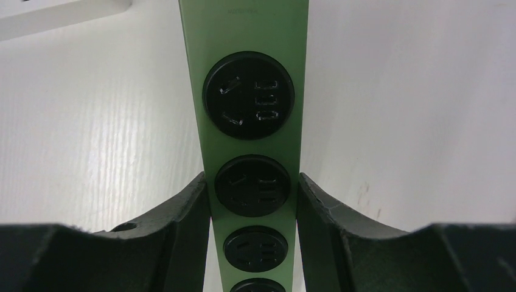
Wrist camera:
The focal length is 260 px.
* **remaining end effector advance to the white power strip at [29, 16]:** 72 mm.
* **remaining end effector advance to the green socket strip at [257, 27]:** 13 mm.
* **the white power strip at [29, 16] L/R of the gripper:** Left.
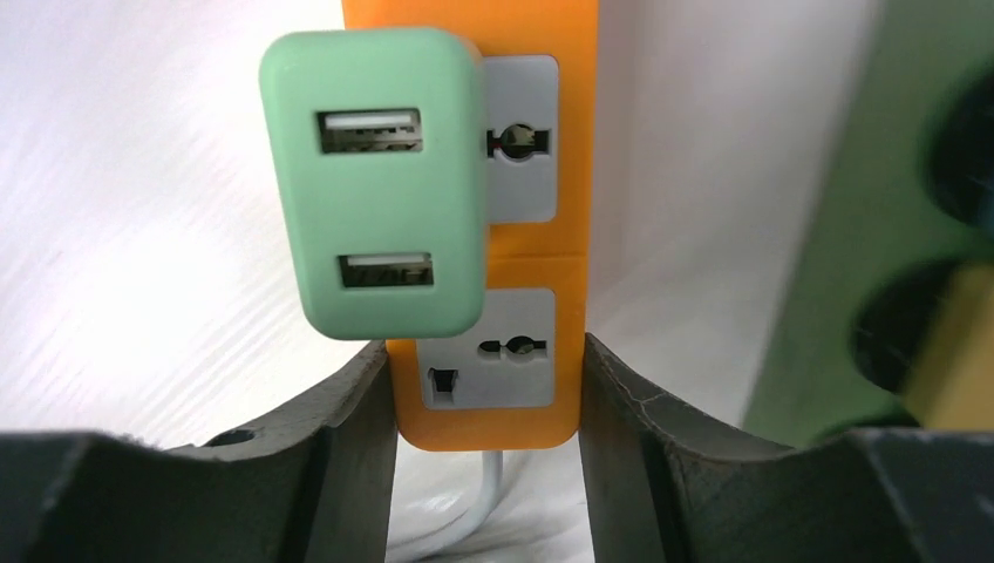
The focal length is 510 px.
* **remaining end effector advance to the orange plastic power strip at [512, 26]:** 17 mm.
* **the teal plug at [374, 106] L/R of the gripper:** Left.
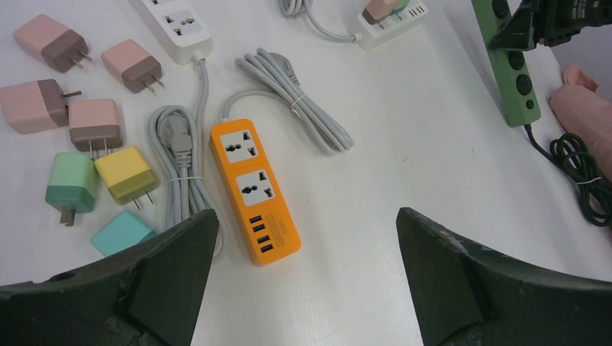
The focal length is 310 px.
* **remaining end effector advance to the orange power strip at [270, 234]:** 73 mm.
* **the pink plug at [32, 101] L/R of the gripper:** Left.
